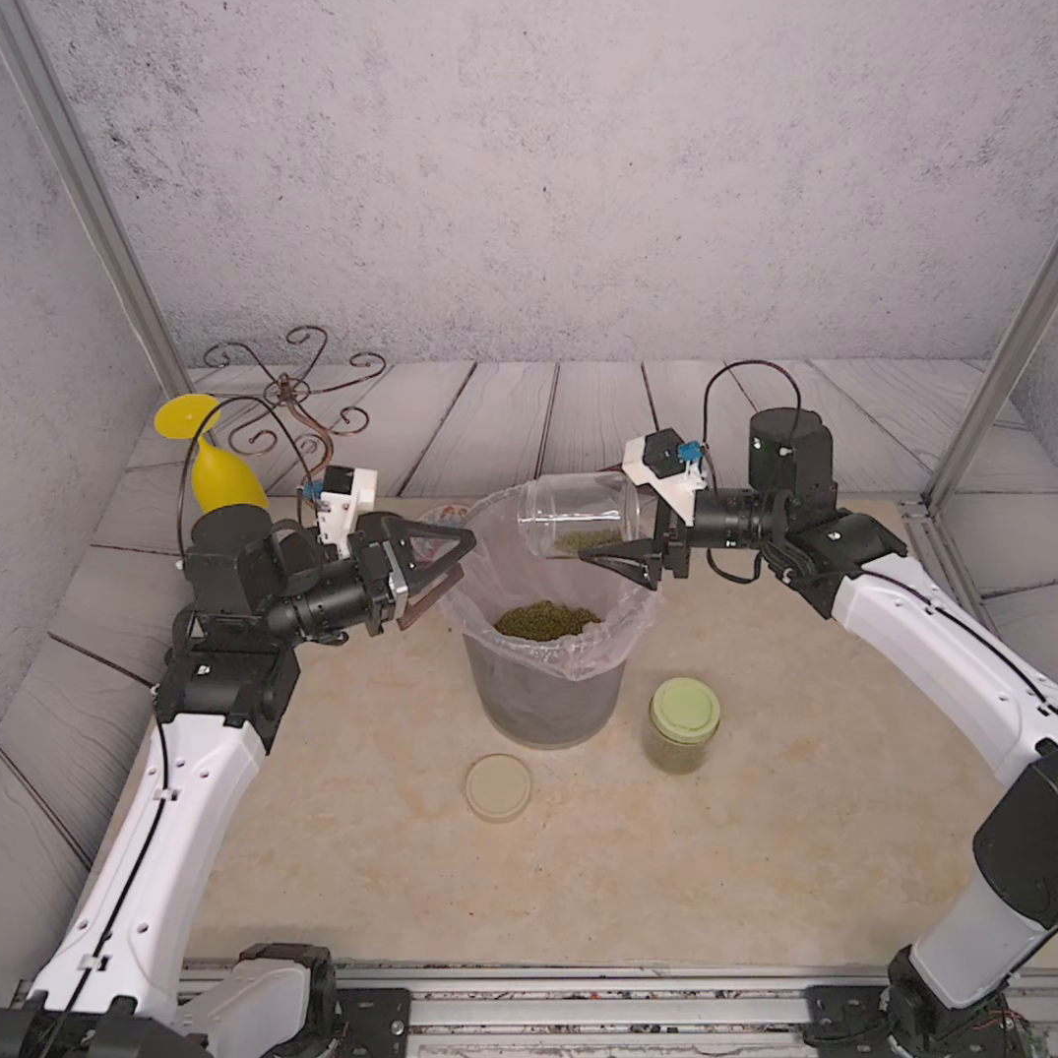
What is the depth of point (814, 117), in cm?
84.1
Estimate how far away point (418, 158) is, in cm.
87.6
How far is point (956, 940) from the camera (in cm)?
59.8
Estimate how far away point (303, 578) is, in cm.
60.2
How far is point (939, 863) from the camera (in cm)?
85.4
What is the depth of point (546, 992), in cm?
77.4
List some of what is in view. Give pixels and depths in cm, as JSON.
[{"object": "pile of green mung beans", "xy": [545, 620], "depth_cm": 99.8}]
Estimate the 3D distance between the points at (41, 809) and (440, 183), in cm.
83.8
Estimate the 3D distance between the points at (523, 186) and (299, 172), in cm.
26.6
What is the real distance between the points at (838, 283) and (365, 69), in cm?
63.5
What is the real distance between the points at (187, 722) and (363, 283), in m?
0.683
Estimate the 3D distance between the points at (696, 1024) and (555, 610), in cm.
49.0
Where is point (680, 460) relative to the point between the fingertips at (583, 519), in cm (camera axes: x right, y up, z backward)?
7.6, 4.4, 10.4
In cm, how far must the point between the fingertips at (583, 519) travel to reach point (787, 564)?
20.4
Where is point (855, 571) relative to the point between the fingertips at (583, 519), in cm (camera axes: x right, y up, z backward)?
20.2, -4.7, 15.2
